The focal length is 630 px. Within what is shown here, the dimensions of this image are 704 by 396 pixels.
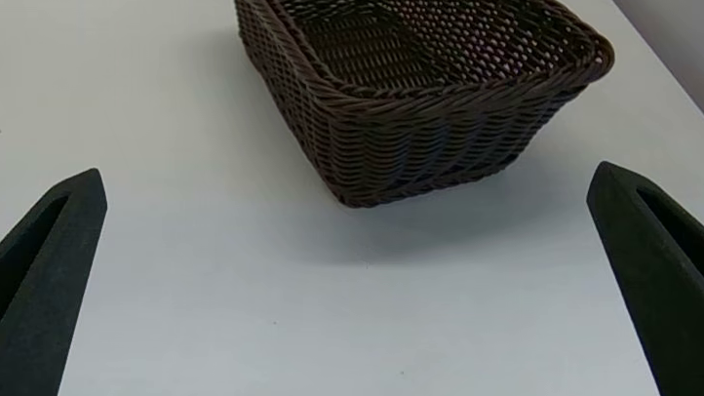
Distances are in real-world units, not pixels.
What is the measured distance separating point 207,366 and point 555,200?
25.4 centimetres

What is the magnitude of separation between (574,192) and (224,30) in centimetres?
35.1

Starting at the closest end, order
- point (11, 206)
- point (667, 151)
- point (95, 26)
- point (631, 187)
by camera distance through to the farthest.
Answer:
point (631, 187) < point (11, 206) < point (667, 151) < point (95, 26)

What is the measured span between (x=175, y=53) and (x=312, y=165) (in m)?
0.205

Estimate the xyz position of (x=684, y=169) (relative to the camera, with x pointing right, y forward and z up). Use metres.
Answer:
(0.234, 0.471, 0.020)

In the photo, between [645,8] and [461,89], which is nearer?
[461,89]

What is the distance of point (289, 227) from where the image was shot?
391 millimetres

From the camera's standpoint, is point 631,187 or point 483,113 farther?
point 483,113

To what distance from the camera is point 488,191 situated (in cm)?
43.4

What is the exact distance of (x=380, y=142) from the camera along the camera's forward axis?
0.358 metres

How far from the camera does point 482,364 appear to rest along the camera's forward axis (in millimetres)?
324

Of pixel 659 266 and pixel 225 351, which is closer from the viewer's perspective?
pixel 659 266

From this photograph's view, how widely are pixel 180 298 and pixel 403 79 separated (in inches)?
10.67

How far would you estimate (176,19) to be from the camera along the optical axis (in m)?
0.611

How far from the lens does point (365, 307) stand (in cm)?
34.6

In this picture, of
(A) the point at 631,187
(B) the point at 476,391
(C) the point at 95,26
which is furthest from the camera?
(C) the point at 95,26

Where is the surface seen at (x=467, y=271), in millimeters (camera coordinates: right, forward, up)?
(66, 374, -43)

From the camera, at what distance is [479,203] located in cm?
42.4

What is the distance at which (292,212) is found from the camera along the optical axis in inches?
15.86

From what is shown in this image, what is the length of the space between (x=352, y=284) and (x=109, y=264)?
14.1cm

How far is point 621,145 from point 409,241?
203 mm

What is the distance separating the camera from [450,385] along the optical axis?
0.312 meters

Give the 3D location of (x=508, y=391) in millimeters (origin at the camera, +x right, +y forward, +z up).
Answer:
(75, 313, -95)
